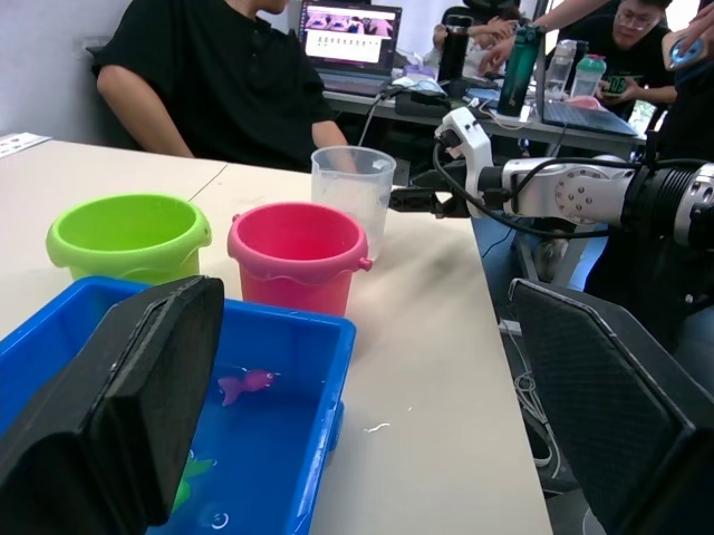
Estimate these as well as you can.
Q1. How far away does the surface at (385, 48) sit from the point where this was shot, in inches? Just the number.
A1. 48.8

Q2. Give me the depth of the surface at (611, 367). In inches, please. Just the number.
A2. 2.6

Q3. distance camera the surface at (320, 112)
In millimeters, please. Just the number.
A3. 1109

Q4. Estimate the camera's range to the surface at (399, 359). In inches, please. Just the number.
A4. 14.9

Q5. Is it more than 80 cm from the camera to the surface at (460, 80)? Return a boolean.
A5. true

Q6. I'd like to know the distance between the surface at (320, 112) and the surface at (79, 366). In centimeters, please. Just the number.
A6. 112.6

